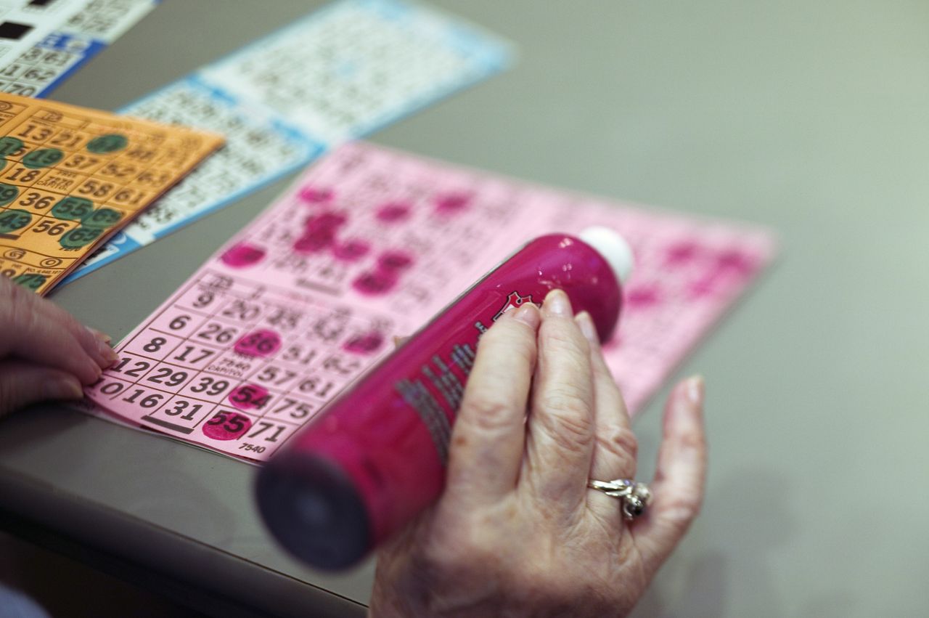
Determine the length of the silver ring at (625, 494). I need it in inches. Leave out the unit.
0.8
length the pink bingo card at (389, 287) please
I need it in inches. Leave out the unit.
10.4
Range to the pink bingo card at (389, 287)? I need it in inches. Leave out the unit.
20.0
How far into the scene is the white dauber cap at (610, 249), counting from the camera? I need it in inches. Leave out the unit.
18.1
How far is the silver ring at (625, 494) from where the picture was taken? I need it in inches. Leave out the unit.
16.8
